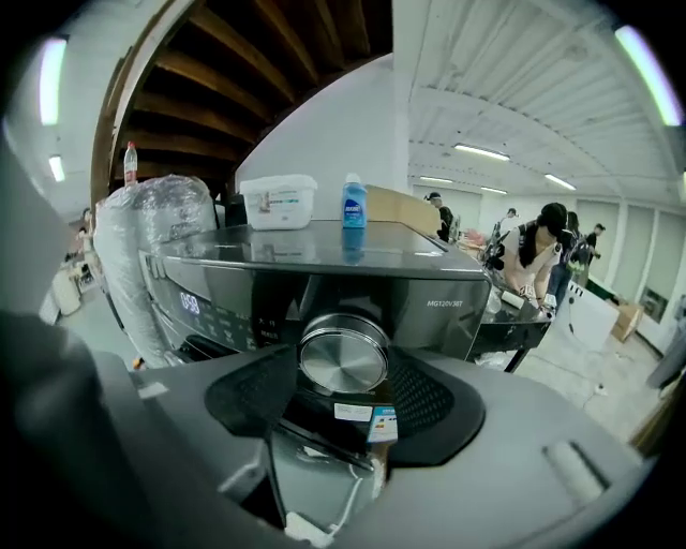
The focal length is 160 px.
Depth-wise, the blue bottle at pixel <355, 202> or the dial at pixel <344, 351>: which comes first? The dial
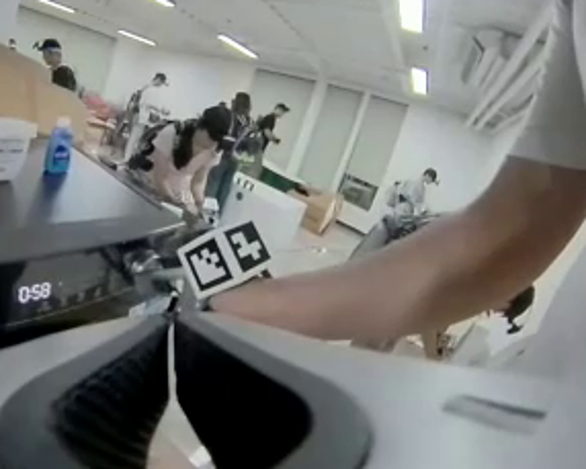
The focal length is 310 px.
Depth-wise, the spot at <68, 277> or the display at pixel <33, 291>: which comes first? The display at pixel <33, 291>
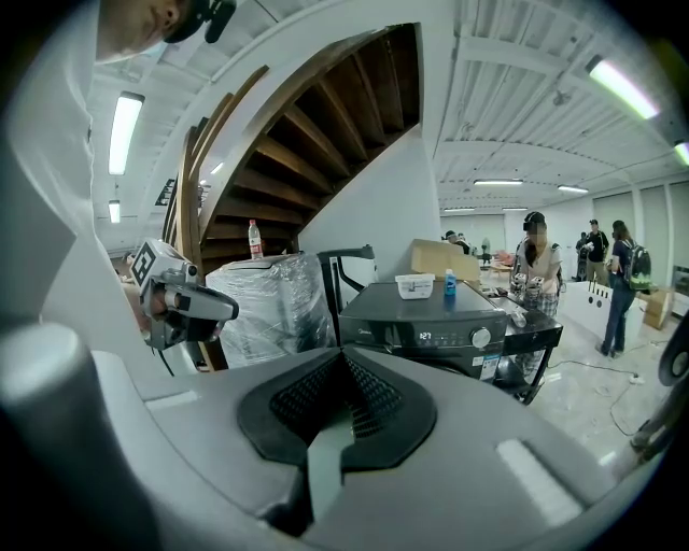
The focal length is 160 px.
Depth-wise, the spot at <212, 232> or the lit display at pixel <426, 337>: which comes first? The lit display at pixel <426, 337>
